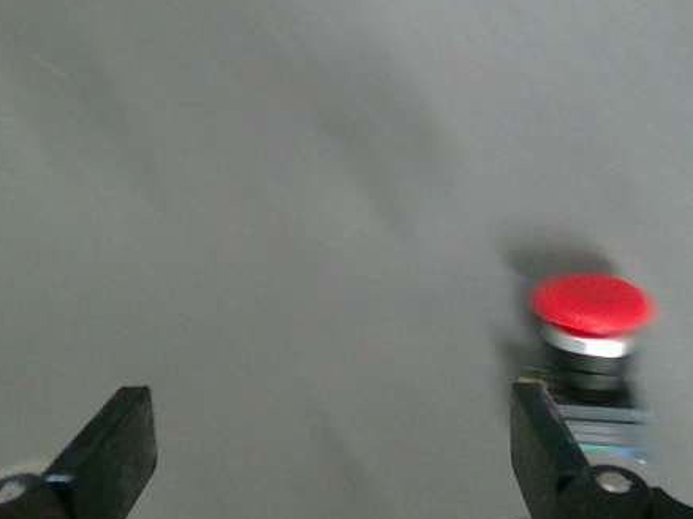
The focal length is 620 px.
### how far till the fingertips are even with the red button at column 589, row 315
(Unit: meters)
0.054 meters

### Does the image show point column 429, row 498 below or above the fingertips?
Below

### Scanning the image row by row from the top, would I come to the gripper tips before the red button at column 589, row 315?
Nope

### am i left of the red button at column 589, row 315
Yep

